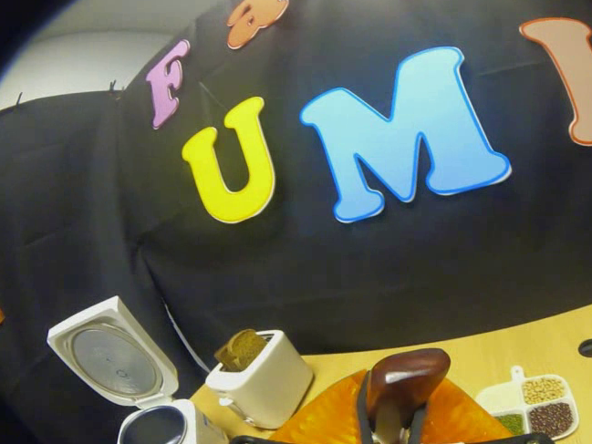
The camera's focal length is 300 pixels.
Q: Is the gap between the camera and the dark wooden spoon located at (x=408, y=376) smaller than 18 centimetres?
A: Yes
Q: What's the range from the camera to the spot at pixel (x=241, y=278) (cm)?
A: 74.0 centimetres
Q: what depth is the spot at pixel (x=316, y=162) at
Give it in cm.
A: 57.0 centimetres
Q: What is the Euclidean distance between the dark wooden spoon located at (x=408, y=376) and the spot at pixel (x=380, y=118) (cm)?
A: 49.2 centimetres
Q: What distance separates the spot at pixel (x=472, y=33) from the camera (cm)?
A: 34.5 centimetres
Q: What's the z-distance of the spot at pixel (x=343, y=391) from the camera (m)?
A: 0.104 metres
